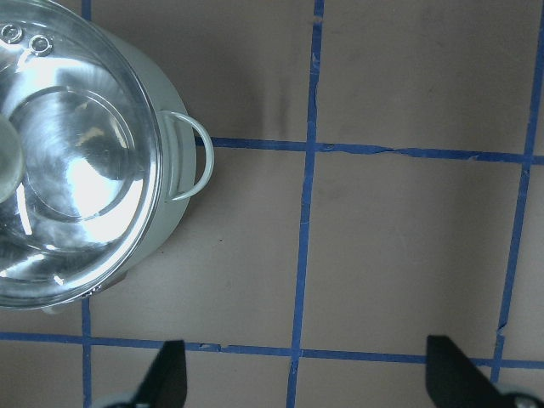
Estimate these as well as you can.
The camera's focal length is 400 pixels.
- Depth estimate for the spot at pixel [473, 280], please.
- Somewhere near 17.6 in.
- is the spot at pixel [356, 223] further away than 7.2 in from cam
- yes
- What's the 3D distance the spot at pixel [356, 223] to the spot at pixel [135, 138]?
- Around 9.8 in, point to point.
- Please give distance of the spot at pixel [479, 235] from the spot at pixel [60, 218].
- About 17.6 in, straight-line.
